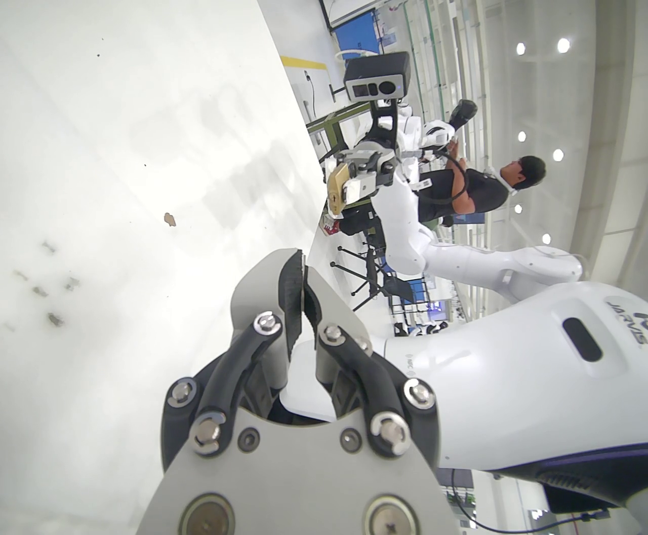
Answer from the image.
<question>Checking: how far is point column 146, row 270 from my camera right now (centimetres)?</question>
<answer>The distance from the camera to point column 146, row 270 is 20.5 cm.</answer>
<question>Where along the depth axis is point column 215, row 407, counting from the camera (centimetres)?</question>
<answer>The distance between the lens and point column 215, row 407 is 6.3 cm.</answer>
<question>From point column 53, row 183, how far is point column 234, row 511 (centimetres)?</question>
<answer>Measured in 3D, the distance from point column 53, row 183 to point column 234, row 511 is 21.8 cm.</answer>
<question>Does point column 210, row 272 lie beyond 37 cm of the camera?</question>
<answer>Nope.</answer>
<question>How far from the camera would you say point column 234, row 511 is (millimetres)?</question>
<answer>From the lens, point column 234, row 511 is about 46 mm away.</answer>
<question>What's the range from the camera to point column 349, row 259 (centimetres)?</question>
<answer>The distance from the camera to point column 349, row 259 is 335.8 cm.</answer>
